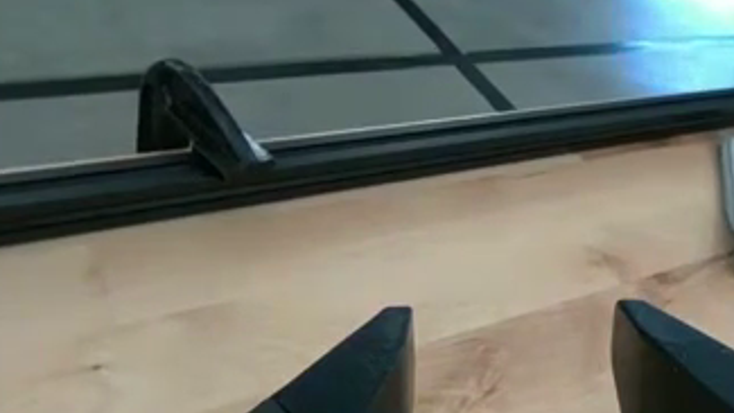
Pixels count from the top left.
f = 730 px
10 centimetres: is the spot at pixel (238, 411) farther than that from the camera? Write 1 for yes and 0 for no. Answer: 1
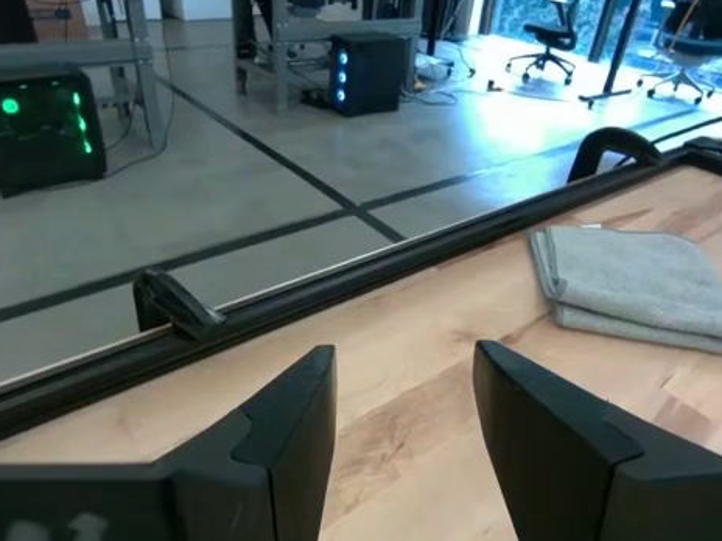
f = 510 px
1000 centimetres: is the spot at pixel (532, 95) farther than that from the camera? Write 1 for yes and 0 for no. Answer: 0
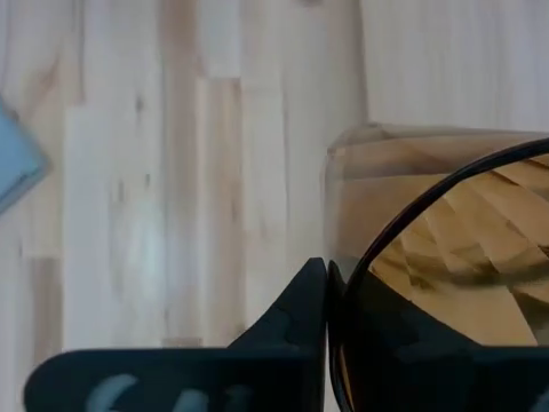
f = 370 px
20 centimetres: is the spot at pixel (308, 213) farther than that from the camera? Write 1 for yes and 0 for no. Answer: 1
